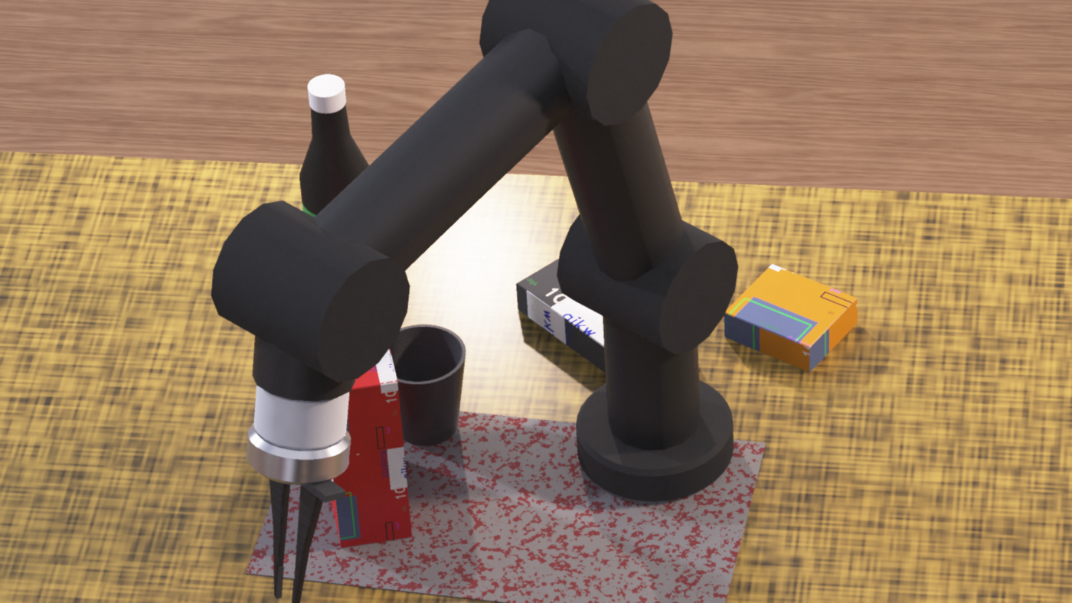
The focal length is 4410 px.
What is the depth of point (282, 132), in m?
5.013
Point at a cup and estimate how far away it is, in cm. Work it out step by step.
Position in the image: (429, 382)
Edge pixels: (424, 324), (441, 441)
Span in pixels = √((441 - 424)² + (441 - 324)²) = 118 px
Real span ≈ 9.6 cm
Distance = focal length · real span / span in pixels = 4410 · 9.6 / 118 = 358.8 cm
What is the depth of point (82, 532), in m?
3.555
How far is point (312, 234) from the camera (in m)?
3.135
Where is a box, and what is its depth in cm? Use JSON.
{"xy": [790, 317], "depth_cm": 366.9}
